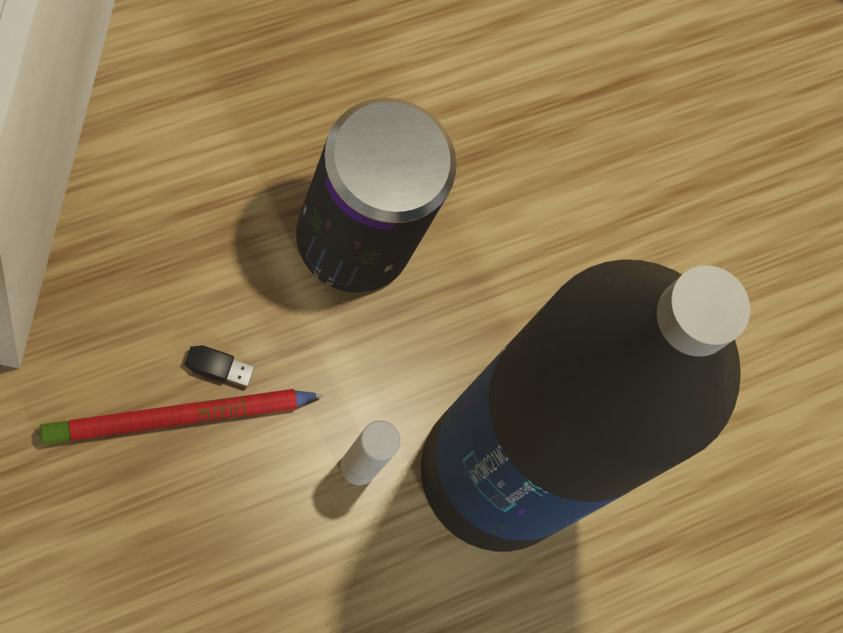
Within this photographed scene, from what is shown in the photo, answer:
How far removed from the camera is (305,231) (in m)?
0.832

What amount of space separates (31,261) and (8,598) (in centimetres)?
17.1

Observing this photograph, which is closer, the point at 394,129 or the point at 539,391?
the point at 539,391

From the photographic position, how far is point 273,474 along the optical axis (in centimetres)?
82.5

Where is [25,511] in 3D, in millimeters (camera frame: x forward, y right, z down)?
(794, -203, 100)

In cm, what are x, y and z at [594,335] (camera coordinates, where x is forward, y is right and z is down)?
(60.0, 6.7, 0.7)

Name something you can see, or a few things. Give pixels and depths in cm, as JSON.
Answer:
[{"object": "pen", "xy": [173, 416], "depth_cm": 81.2}, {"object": "USB stick", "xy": [218, 366], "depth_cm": 82.8}]

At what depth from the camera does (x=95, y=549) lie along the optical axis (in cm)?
79.5

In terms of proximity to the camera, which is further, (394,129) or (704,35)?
(704,35)

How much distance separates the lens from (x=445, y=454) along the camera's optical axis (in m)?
0.783

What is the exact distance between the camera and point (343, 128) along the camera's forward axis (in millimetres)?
757

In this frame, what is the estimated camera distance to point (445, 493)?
801mm

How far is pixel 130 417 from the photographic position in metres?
0.808

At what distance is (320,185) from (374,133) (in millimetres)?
39

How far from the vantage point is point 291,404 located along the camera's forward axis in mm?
828

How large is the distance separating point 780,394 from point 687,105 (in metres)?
0.185

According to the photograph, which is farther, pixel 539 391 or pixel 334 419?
pixel 334 419

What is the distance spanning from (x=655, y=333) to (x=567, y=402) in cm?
5.6
